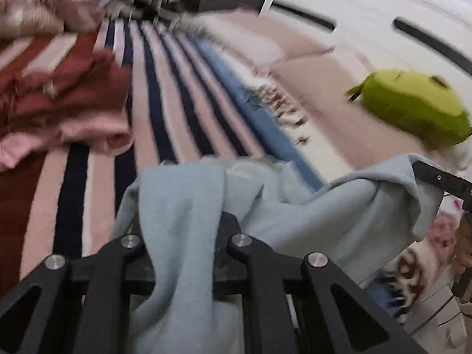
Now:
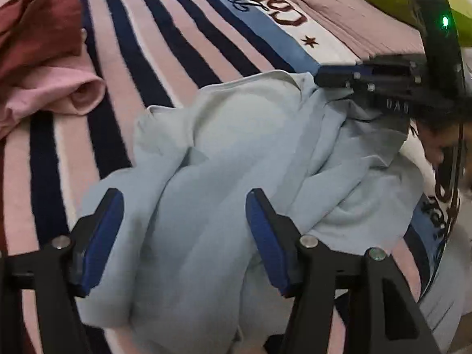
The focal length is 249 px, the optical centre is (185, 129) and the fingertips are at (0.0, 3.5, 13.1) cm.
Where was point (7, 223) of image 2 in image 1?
[34, 205]
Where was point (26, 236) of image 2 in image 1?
[47, 217]
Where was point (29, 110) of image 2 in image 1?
[74, 137]
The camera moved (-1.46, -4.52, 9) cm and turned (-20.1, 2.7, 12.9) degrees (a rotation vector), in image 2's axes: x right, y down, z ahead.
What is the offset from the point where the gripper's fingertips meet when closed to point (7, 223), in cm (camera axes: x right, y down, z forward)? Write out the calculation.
In image 1: (34, 205)
Lens distortion: noticeable, but triangulation still works here
Without the rotation = (34, 205) rotated by (20.1, -2.7, -12.9) degrees = (39, 148)
Disparity in y = 148 - 223 = -75 px
Pixels from centre = 148 - 129 = 19 px
Depth = (focal length * move down - pixels from centre * move ahead) / disparity = (249 * (-4.52) - 19 * 9) / (-75) = (-1125.48 - 171) / (-75) = -1296.48 / (-75) = 17.3 cm
Right of the camera ~ -16.4 cm
Down from the camera ~ 8.7 cm
Offset = (right, down, depth) - fingertips = (-16.4, 8.7, 17.3) - (0.0, 3.5, 13.1) = (-16.4, 5.2, 4.2) cm
Would the fingertips close on that exact spot? no
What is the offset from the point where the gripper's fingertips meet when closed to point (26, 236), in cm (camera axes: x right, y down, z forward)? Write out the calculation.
In image 1: (47, 217)
Lens distortion: noticeable, but triangulation still works here
Without the rotation = (47, 217) rotated by (20.1, -2.7, -12.9) degrees = (55, 156)
Disparity in y = 156 - 236 = -80 px
Pixels from centre = 156 - 129 = 27 px
Depth = (focal length * move down - pixels from centre * move ahead) / disparity = (249 * (-4.52) - 27 * 9) / (-80) = (-1125.48 - 243) / (-80) = -1368.48 / (-80) = 17.1 cm
Right of the camera ~ -13.9 cm
Down from the camera ~ 9.4 cm
Offset = (right, down, depth) - fingertips = (-13.9, 9.4, 17.1) - (0.0, 3.5, 13.1) = (-13.9, 5.9, 4.0) cm
Would the fingertips close on that exact spot? no
